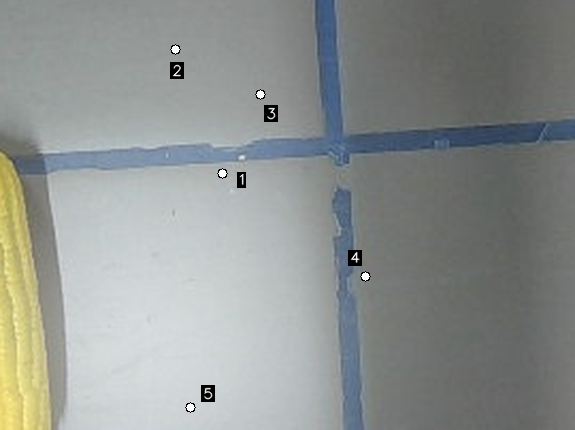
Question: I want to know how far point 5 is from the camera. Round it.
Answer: 0.53 metres

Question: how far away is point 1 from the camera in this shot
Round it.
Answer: 0.51 metres

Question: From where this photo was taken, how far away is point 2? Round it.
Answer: 0.50 metres

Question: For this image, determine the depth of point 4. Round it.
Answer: 0.52 metres

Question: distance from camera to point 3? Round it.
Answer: 0.50 metres

